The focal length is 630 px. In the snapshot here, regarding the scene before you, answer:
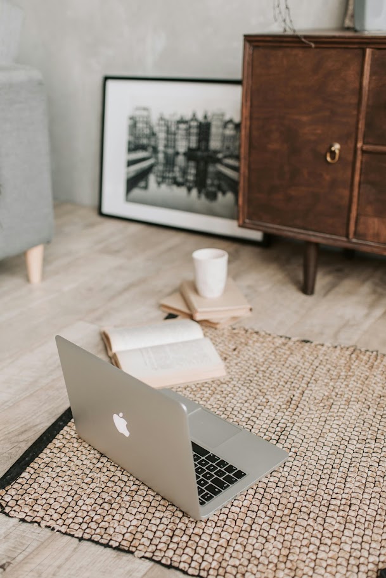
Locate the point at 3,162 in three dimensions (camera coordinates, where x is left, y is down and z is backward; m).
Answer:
(0.54, -0.36, -1.81)

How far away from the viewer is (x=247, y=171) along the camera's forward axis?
1.92 m

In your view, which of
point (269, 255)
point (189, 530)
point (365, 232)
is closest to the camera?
point (189, 530)

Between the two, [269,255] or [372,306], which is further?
[269,255]

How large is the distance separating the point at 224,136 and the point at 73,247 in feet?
2.35

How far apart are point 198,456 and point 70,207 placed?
1965 mm

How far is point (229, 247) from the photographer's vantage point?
2.40m

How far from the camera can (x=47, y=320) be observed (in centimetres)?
180

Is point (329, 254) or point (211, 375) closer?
point (211, 375)

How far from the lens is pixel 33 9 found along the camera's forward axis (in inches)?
110

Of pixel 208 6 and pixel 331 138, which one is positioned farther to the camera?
pixel 208 6

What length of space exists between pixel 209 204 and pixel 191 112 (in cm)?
37

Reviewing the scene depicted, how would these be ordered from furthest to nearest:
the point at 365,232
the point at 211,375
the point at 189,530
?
the point at 365,232
the point at 211,375
the point at 189,530

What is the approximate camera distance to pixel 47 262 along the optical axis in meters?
2.24

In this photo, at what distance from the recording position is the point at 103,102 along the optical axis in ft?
8.89

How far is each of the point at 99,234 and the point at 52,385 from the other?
46.4 inches

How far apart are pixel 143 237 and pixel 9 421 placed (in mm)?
1298

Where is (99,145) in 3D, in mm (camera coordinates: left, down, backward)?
(423, -645, -2848)

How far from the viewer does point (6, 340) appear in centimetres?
169

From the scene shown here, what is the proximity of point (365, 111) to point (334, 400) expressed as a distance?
768 mm

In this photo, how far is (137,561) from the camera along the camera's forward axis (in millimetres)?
983

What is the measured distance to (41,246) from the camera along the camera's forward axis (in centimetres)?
203

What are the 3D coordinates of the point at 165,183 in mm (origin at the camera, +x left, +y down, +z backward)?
(116, -436, -2621)
